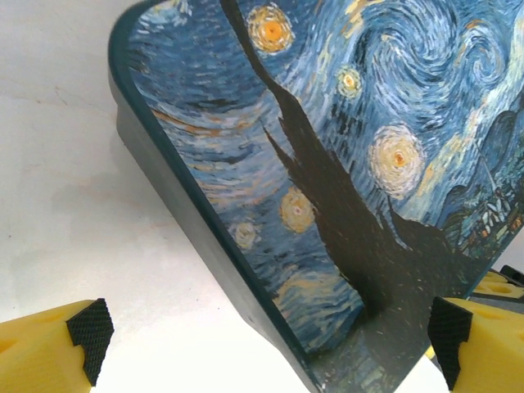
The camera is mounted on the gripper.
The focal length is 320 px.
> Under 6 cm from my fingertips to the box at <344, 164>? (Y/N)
Y.
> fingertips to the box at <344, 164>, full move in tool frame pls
2.2 cm to the right / 3.9 cm up / 2.1 cm forward.
